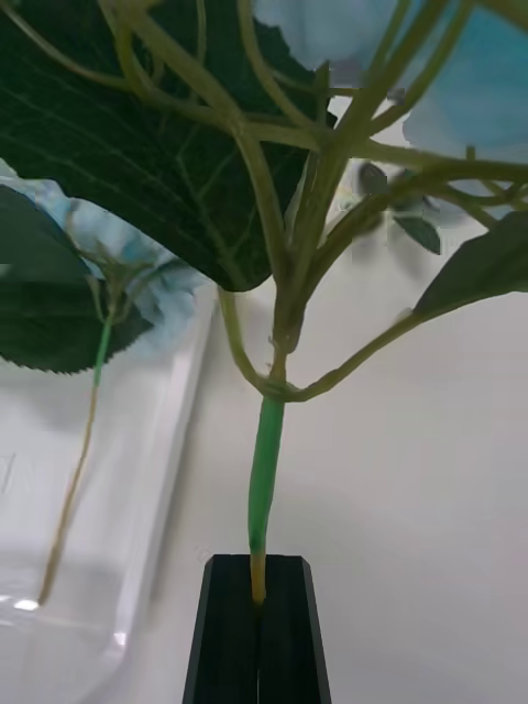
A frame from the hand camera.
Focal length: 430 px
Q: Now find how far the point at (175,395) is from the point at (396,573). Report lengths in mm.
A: 217 mm.
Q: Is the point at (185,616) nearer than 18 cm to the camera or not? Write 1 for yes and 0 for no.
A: 0
